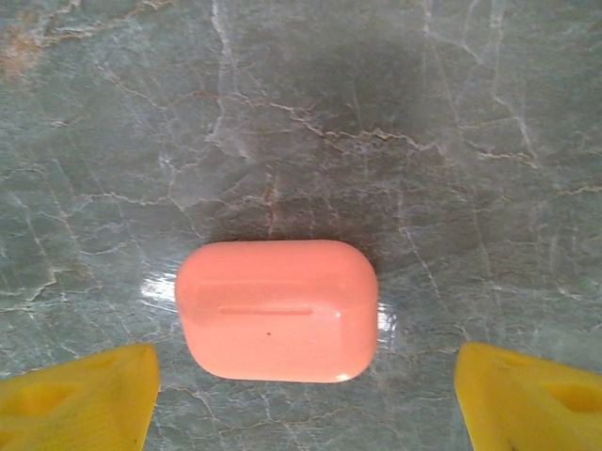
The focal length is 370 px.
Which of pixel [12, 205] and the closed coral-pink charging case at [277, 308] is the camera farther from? Pixel [12, 205].
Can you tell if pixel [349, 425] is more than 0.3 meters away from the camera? Nope.
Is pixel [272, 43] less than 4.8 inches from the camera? Yep.
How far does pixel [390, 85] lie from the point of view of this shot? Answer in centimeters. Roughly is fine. Around 10 centimeters.
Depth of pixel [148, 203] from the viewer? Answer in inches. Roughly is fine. Around 5 inches.
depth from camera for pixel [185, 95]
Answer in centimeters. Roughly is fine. Around 10 centimeters.
